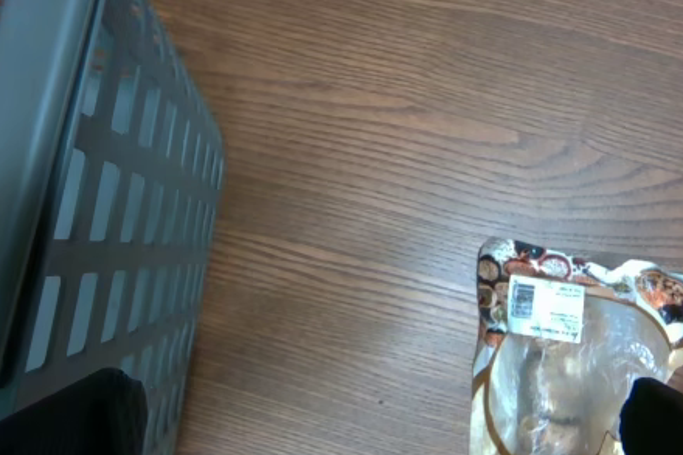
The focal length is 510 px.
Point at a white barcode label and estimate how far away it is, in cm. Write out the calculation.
Pixel: (545, 303)
Edges: (506, 303), (582, 314)
Span in pixels = sqrt((582 - 506)^2 + (314 - 303)^2) = 77 px
True span ≈ 5.0 cm
Distance from the camera = focal length * true span / span in pixels = 510 * 5.0 / 77 = 33.1 cm
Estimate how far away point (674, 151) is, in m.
0.384
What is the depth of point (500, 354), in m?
0.357
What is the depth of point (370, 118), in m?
0.382
